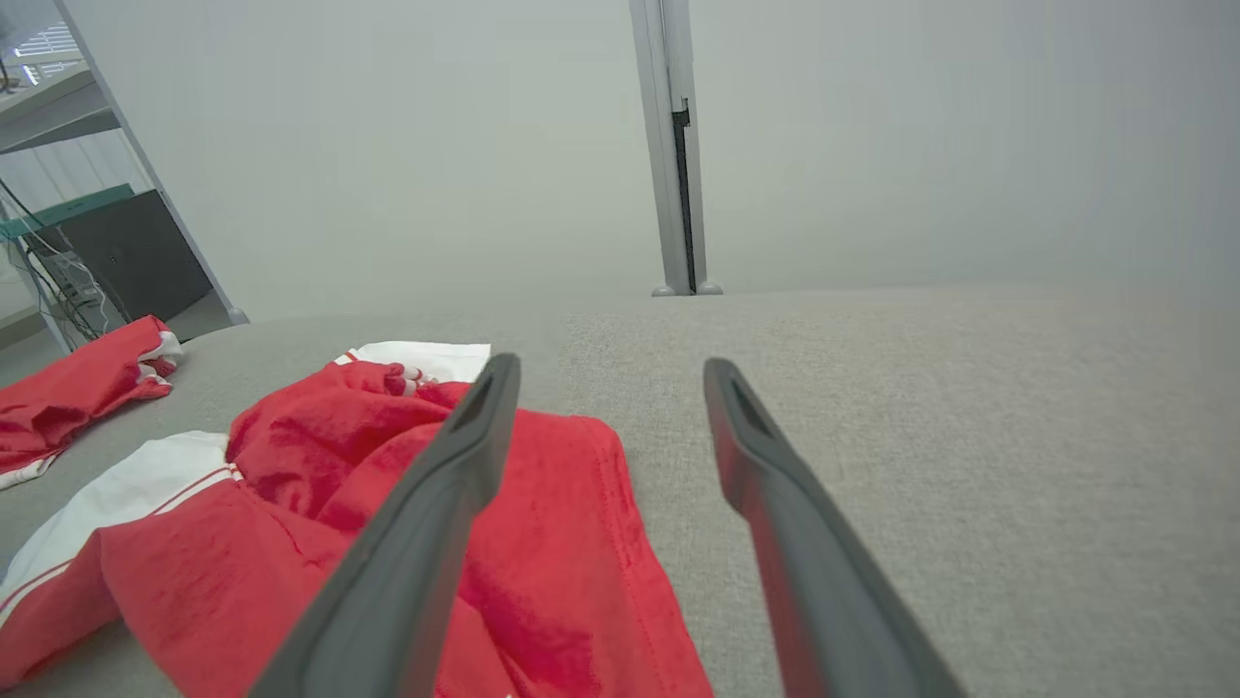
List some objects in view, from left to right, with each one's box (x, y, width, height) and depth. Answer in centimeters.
red cloth: [0, 363, 710, 335], 17.3 cm
black computer case: [28, 191, 183, 131], 161.5 cm
white partition panel: [61, 0, 602, 320], 75.1 cm
white partition panel: [690, 0, 550, 293], 55.4 cm

